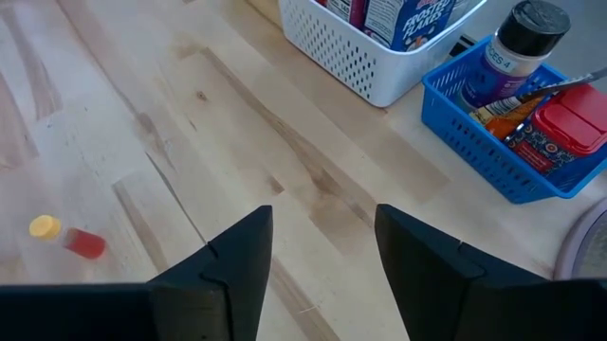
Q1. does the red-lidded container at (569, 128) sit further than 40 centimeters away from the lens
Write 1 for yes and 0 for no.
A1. 0

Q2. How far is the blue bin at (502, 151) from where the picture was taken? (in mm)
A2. 253 millimeters.

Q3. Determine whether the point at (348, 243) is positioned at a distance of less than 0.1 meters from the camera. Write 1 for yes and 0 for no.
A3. 0

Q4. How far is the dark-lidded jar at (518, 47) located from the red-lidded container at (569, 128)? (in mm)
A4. 76 millimeters.

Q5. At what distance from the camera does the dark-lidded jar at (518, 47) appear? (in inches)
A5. 9.8 inches.

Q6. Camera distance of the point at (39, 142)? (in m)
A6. 0.326 meters.

